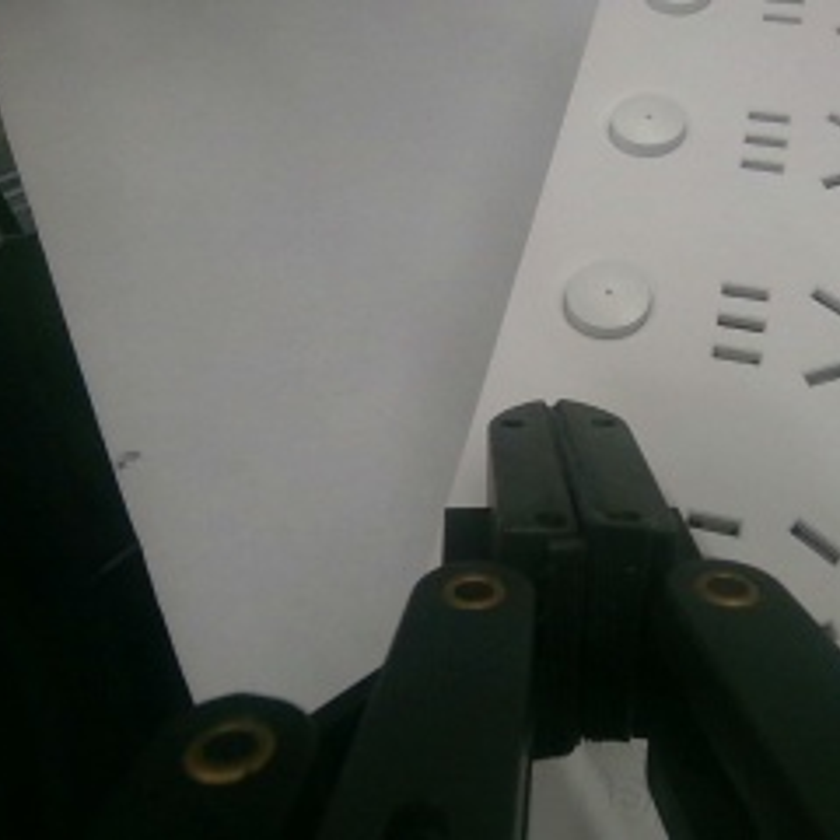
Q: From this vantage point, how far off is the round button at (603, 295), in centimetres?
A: 12.8 centimetres
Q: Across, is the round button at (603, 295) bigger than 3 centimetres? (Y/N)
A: N
